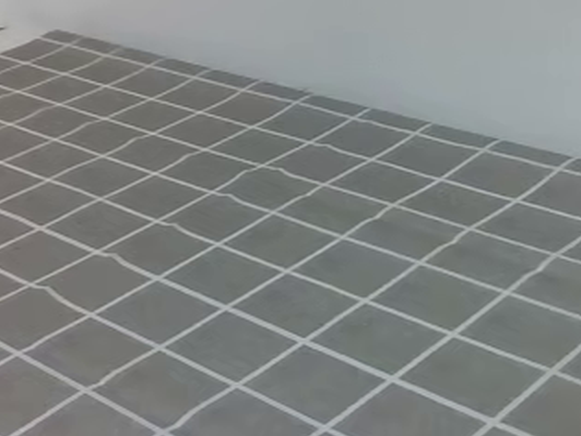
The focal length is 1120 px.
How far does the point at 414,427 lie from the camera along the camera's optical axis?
0.407 metres

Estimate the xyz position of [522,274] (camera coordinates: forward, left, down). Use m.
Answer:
(0.499, -0.104, 0.025)

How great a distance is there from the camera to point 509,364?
0.437 metres

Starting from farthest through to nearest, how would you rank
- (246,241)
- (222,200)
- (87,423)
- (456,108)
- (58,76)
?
(58,76), (456,108), (222,200), (246,241), (87,423)

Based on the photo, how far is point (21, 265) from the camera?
555 millimetres

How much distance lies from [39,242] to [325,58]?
23.0 cm

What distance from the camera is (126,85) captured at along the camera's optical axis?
77.8 centimetres

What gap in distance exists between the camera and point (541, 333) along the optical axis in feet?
1.493

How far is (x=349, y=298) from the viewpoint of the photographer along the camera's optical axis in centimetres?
49.5

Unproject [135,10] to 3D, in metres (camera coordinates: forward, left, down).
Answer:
(0.831, 0.111, -0.148)

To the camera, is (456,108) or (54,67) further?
(54,67)

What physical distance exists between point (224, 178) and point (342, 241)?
0.350ft

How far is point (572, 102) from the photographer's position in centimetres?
59.6

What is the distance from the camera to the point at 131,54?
83.8 centimetres

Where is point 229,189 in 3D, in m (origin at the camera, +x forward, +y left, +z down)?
(0.612, 0.033, -0.015)

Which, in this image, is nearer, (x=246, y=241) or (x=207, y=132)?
(x=246, y=241)

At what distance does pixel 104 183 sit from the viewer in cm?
63.4

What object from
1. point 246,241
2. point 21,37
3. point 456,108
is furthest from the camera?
point 21,37

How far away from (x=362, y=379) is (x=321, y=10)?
321 millimetres

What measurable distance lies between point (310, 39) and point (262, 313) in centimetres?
27.1

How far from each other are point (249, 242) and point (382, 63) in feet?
0.590

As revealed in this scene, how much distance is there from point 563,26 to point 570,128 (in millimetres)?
55

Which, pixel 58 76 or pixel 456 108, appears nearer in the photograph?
pixel 456 108
